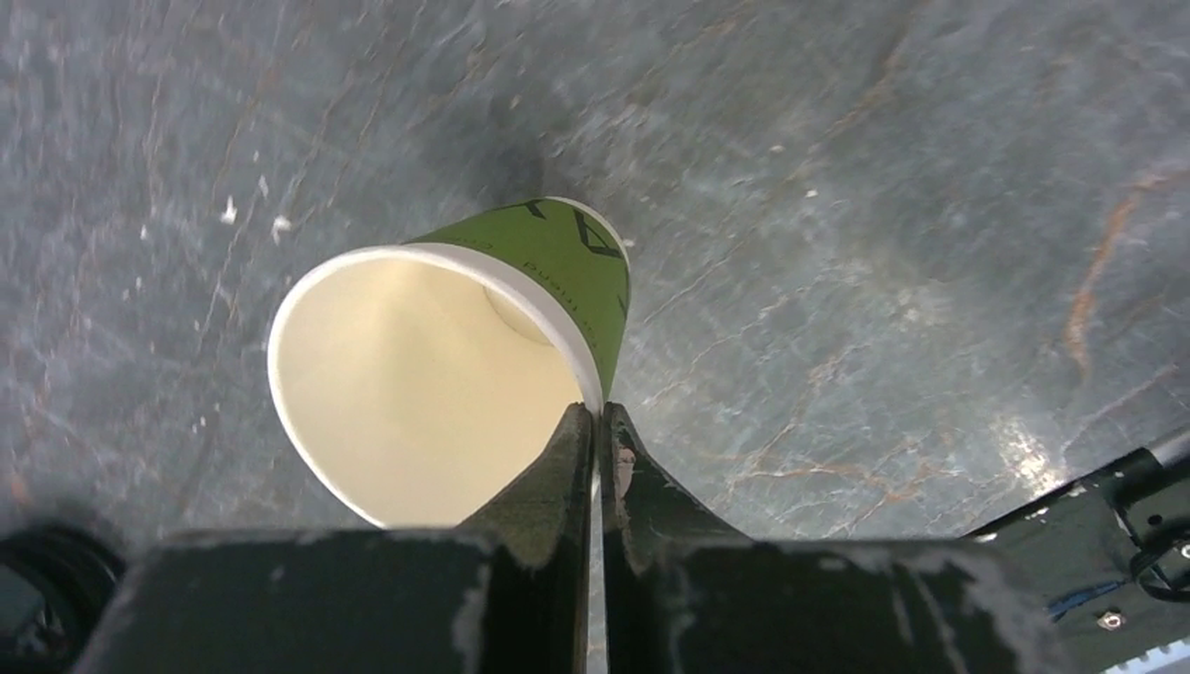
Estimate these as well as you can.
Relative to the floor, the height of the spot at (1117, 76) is 0 millimeters.
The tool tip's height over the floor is 132 millimeters.
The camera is 264 millimeters above the floor.
